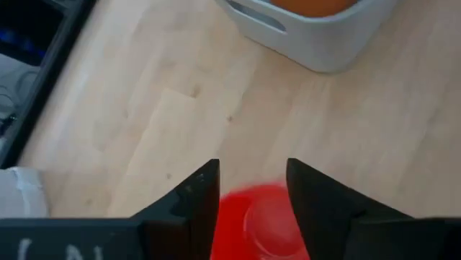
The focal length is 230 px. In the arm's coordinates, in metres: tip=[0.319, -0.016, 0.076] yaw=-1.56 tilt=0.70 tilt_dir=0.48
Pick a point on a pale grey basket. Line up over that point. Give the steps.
Pale grey basket: pixel (322, 42)
Spot straight below the gripper: (283, 182)
Offset right in the image ≈ 0.038 m
Offset up in the image ≈ 0.078 m
Image right, in the arm's axes = (cos(yaw), sin(yaw)) = (cos(-1.56), sin(-1.56)) = (0.011, -1.000)
Image up, in the arm's axes = (-sin(yaw), cos(yaw)) = (1.000, 0.011)
Move = offset right * image right + offset up * image up = 0.038 * (0.011, -1.000) + 0.078 * (1.000, 0.011) = (0.078, -0.037) m
Goal = tip + move = (0.319, -0.016) + (0.078, -0.037) = (0.397, -0.053) m
Distance to move = sqrt(0.078^2 + (-0.037)^2) = 0.086 m
Lined up before the move (within 0.02 m)? 0.086 >= 0.02, so no
